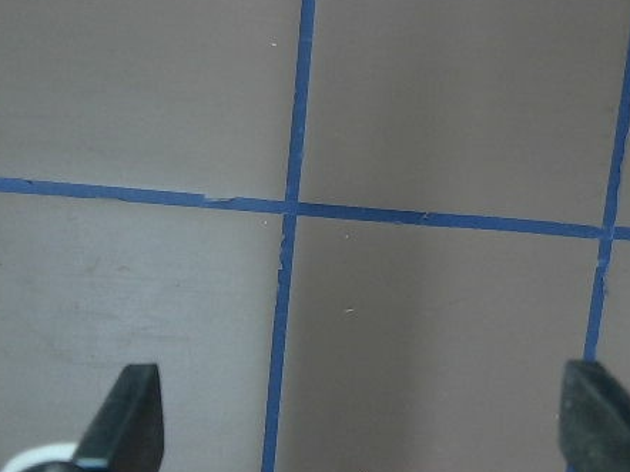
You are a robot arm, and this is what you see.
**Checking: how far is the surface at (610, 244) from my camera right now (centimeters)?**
50.5 centimeters.

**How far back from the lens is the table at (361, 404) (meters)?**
0.516 meters.

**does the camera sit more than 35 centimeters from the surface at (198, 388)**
Yes.

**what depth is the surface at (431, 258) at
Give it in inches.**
19.7 inches.

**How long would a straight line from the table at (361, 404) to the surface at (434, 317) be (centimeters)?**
8.7 centimeters.

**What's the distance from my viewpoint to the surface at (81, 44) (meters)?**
0.464 meters.

